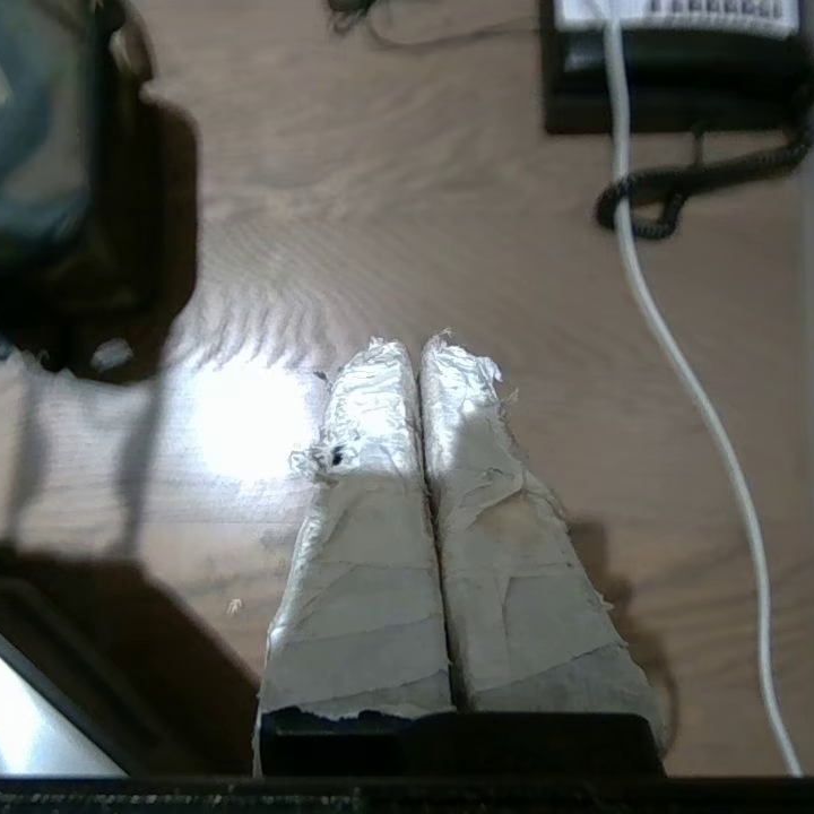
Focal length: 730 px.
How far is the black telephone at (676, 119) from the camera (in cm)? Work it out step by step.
Actual size: about 21.6 cm
Endpoints: (544, 119), (813, 119)
Size in pixels = 813 - 544 = 269 px
Distance from the camera = focal length * actual size / size in pixels = 730 * 21.6 / 269 = 58.6 cm
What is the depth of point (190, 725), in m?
0.604
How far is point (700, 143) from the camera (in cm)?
61.5
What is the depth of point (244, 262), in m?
0.634
